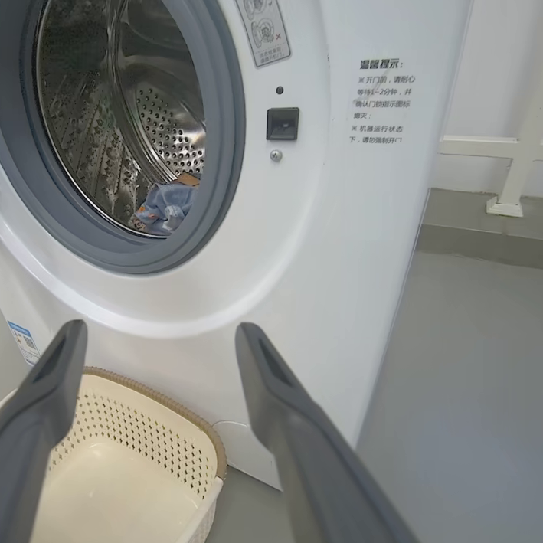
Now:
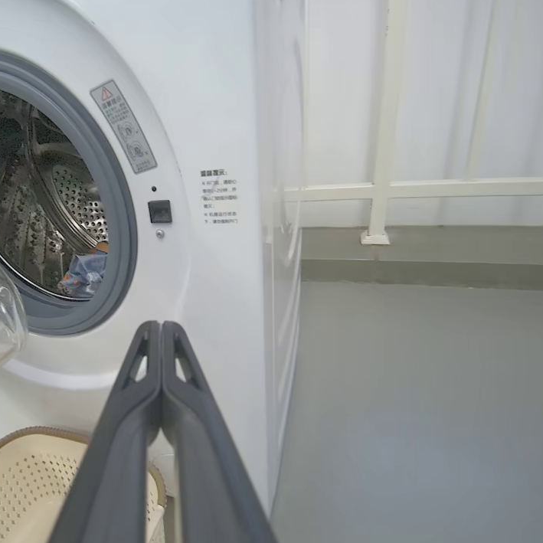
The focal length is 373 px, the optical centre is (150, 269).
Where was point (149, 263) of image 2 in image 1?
[252, 195]
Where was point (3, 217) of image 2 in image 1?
[78, 137]
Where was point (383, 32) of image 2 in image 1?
out of view
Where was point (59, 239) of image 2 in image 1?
[135, 169]
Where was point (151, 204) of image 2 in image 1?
[271, 112]
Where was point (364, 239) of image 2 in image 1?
[490, 207]
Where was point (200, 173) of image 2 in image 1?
[360, 64]
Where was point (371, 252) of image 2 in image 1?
[499, 224]
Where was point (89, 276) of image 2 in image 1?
[169, 209]
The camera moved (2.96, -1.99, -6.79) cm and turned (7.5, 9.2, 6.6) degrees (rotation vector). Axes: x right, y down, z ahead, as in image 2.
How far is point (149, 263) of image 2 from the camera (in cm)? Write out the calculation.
Same point in image 1: (252, 195)
Lens distortion: small
Without the rotation = (252, 195) rotated by (-7.5, -9.2, -6.6) degrees = (183, 239)
Shift in x = 183 - 149 = 34 px
Pixels from centre = 183 - 150 = 33 px
Depth = (focal length * move right - pixels from centre * move ahead) / shift = (373 * 2.96 - 33 * (-6.79)) / 34 = (1104.08 - (-224.07)) / 34 = 1328.15 / 34 = 39.1 cm
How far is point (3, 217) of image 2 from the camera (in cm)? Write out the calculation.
Same point in image 1: (78, 137)
Lens distortion: small
Without the rotation = (78, 137) rotated by (-7.5, -9.2, -6.6) degrees = (5, 197)
Shift in y = 197 - 217 = -20 px
Pixels from centre = 197 - 269 = -72 px
Depth = (focal length * move down - pixels from centre * move ahead) / shift = (373 * (-1.99) - (-72) * (-6.79)) / (-20) = (-742.27 - 488.88) / (-20) = -1231.15 / (-20) = 61.6 cm
